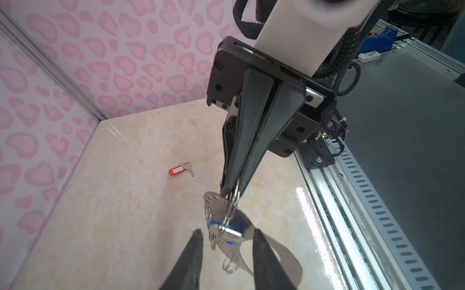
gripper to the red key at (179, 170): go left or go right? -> left
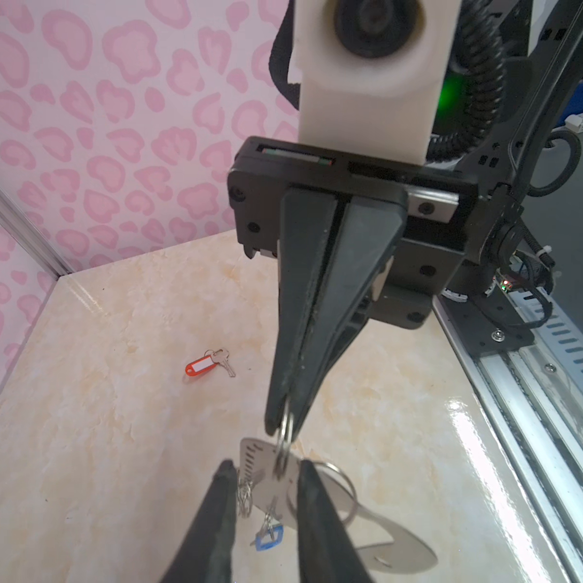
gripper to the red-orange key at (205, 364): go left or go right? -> left
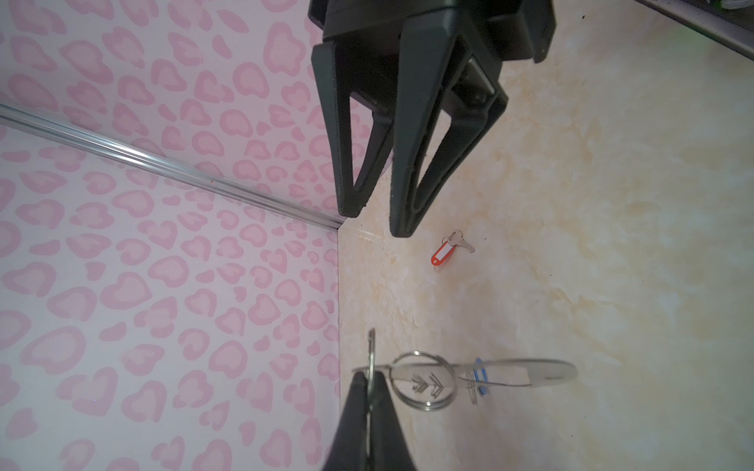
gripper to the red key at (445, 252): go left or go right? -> right
